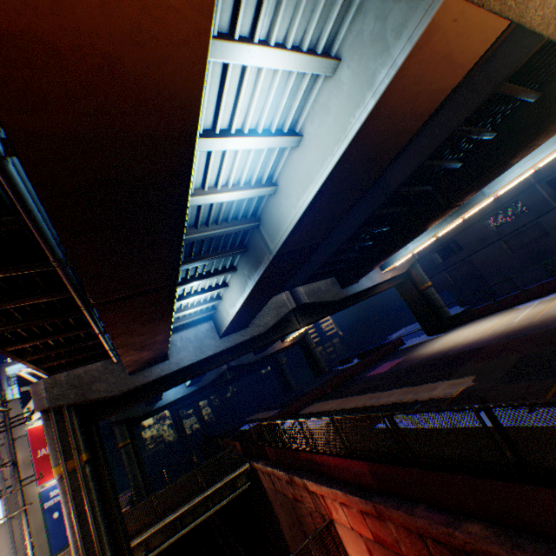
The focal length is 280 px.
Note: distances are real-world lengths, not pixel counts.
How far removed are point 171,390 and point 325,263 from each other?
3052 cm

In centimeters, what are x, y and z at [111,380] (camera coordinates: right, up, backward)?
(-902, -554, -1508)

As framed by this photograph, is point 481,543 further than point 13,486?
No

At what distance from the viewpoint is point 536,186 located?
27562mm

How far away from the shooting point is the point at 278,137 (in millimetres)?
6543

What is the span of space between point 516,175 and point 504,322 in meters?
9.59

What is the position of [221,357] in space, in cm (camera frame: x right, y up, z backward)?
(-390, -545, -1906)

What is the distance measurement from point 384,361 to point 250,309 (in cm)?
1888

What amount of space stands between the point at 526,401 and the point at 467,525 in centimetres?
314

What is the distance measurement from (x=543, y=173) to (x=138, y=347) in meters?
38.2

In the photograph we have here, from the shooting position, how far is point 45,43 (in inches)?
97.4

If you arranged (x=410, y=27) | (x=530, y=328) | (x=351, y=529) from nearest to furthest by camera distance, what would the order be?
(x=410, y=27) → (x=351, y=529) → (x=530, y=328)

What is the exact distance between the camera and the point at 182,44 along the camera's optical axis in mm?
2955

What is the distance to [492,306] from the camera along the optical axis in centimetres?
2402

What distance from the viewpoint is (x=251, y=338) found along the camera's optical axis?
63.3 feet

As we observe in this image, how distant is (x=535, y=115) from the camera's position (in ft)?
37.2

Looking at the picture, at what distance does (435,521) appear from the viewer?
229 inches

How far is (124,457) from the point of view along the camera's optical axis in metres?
34.3

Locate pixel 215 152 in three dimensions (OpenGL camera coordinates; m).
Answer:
(-1.47, 2.97, -6.57)

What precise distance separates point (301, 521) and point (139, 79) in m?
17.4

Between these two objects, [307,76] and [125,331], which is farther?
[125,331]

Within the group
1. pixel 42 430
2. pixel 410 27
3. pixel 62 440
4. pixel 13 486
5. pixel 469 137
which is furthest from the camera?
pixel 42 430

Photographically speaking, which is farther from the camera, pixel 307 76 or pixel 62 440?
pixel 62 440
